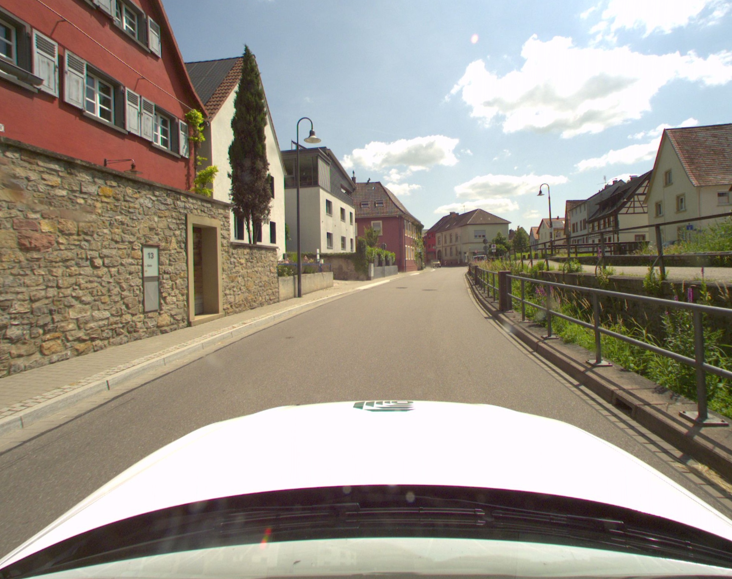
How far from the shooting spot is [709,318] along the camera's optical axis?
4915 millimetres

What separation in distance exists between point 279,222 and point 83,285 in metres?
15.3

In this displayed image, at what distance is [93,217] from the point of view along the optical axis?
19.3 feet

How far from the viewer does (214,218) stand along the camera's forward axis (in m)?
9.08

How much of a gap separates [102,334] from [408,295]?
11431 millimetres

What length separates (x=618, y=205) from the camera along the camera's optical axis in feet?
153

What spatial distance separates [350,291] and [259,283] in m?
7.09

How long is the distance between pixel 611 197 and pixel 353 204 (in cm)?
3570

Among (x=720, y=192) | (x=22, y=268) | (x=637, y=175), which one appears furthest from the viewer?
(x=637, y=175)

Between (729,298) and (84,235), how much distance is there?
9.13m

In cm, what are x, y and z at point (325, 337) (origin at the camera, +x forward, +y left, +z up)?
(742, 80, -92)

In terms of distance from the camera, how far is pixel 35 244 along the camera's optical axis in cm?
500

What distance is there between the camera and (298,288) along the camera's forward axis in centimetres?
1500

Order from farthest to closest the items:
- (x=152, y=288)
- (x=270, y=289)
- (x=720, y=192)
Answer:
(x=720, y=192) → (x=270, y=289) → (x=152, y=288)

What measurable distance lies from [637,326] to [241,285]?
9.41 metres

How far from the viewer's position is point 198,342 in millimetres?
6704

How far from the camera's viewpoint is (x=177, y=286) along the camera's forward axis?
25.5 ft

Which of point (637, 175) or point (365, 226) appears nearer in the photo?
point (365, 226)

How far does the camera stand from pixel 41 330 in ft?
16.9

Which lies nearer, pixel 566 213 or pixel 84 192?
pixel 84 192

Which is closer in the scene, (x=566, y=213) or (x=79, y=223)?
(x=79, y=223)

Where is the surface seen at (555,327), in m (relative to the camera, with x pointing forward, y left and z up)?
(7.07, -3.68, -0.71)

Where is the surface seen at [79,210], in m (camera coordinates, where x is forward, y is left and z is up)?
(5.66, 4.35, 1.20)
